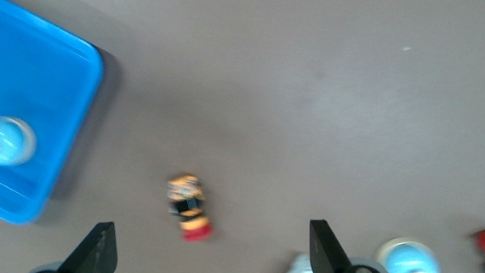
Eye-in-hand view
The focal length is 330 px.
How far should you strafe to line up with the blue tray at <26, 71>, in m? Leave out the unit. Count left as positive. 0.269
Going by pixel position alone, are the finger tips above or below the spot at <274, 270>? above
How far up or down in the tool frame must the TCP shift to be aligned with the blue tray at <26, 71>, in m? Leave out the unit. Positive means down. -0.075
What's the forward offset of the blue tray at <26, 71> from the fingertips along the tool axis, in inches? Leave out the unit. 11.6
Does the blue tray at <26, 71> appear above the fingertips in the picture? yes
